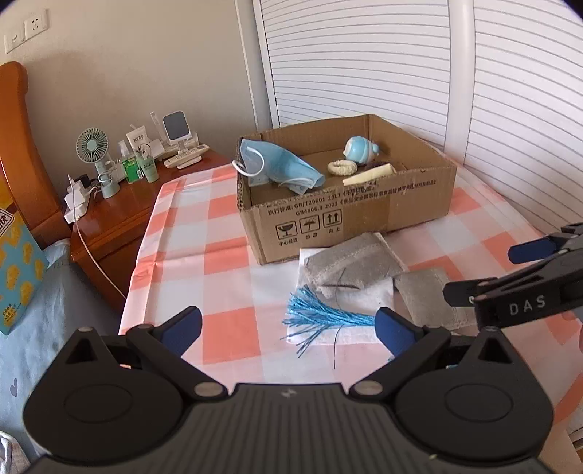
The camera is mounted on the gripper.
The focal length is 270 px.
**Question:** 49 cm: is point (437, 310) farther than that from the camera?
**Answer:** No

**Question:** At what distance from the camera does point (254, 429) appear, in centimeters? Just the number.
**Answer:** 4.7

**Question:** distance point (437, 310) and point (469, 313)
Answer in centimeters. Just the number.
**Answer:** 3.6

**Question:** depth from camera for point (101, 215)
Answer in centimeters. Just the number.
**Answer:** 58.7

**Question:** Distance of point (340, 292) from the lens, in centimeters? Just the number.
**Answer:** 25.6

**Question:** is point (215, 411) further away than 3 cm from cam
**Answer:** Yes

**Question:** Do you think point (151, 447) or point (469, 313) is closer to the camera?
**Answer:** point (151, 447)

